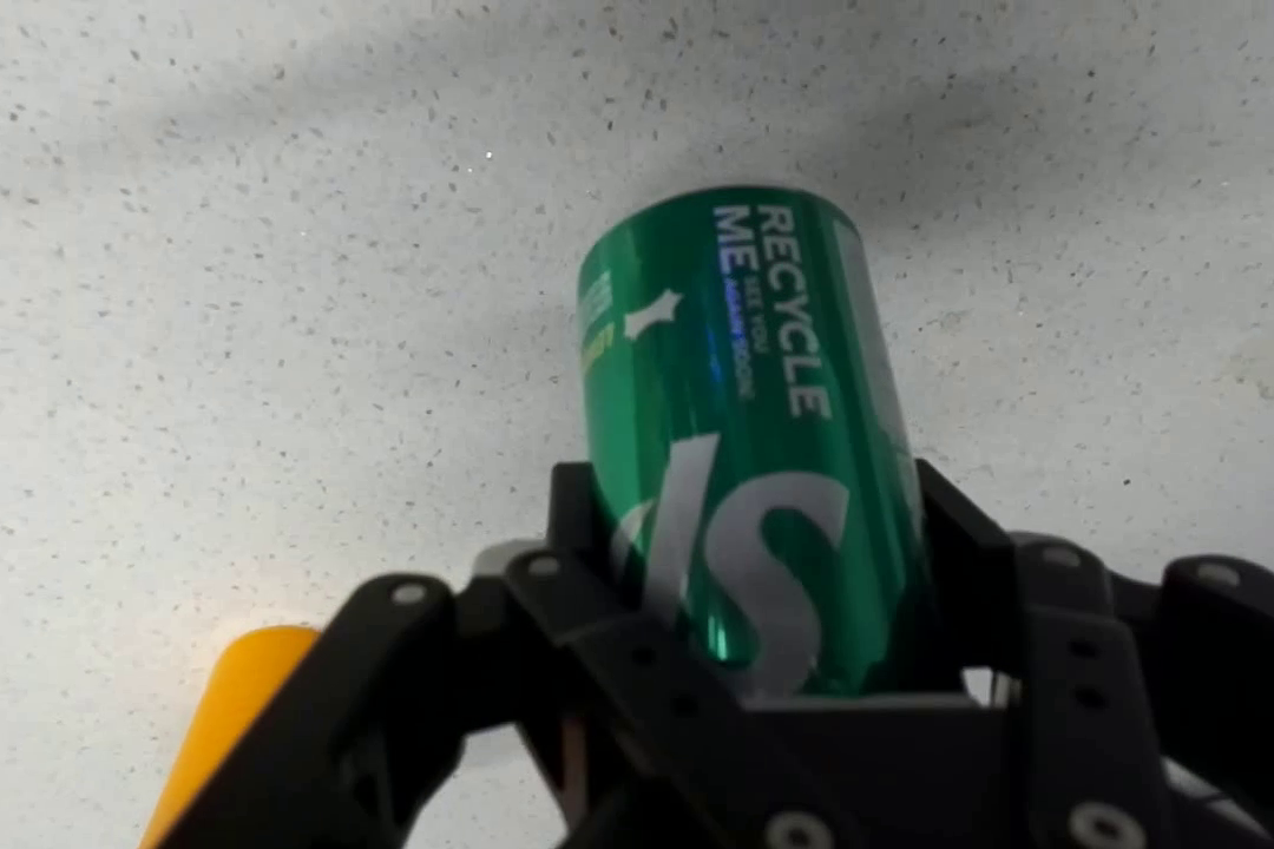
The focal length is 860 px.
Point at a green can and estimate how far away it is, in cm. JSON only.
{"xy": [746, 432], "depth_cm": 13.1}
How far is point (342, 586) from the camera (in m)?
0.345
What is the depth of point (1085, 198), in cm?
28.9
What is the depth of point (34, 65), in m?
0.227
